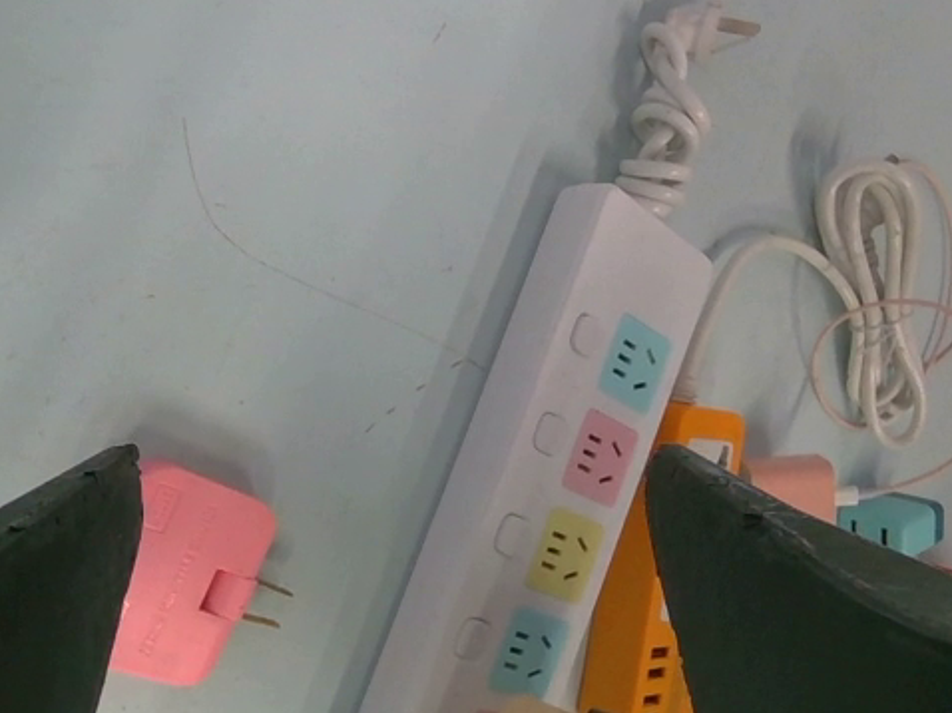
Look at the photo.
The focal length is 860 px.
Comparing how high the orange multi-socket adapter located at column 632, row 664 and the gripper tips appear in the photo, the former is lower.
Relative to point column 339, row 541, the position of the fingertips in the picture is higher.
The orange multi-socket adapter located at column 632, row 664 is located 11.1 inches from the end effector's fingertips.
